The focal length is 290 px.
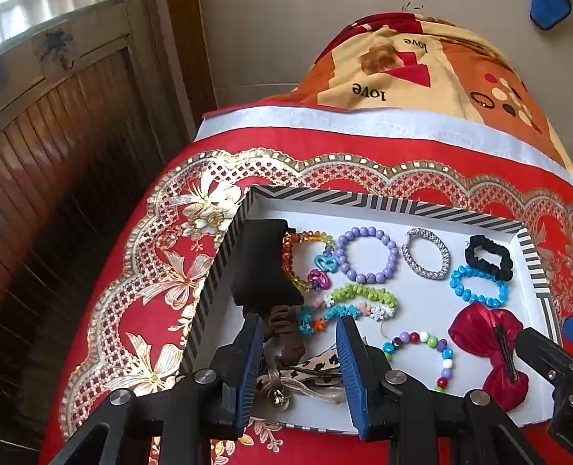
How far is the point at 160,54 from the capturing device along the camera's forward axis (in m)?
0.489

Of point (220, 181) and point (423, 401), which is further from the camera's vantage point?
point (220, 181)

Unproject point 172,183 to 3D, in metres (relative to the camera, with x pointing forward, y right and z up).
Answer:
(0.373, -0.158, 0.071)

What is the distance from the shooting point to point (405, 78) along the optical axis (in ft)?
1.248

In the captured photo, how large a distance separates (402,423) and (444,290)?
0.229 meters

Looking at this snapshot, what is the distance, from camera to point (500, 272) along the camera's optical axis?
0.237 meters

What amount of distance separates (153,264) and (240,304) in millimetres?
139

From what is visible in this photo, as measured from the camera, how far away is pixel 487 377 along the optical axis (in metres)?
0.182

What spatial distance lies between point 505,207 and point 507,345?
0.688 ft

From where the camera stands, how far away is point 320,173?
1.114 ft

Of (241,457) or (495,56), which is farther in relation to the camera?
(495,56)

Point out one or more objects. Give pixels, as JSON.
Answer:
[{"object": "slatted wooden door", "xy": [46, 157]}]

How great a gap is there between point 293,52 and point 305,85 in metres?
0.205

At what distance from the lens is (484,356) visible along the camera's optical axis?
193mm

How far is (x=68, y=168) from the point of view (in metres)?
0.338

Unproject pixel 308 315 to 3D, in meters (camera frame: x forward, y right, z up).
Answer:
(0.227, 0.018, -0.068)

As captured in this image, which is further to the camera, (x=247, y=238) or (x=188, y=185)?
(x=188, y=185)

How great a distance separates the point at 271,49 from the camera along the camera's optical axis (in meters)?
0.590
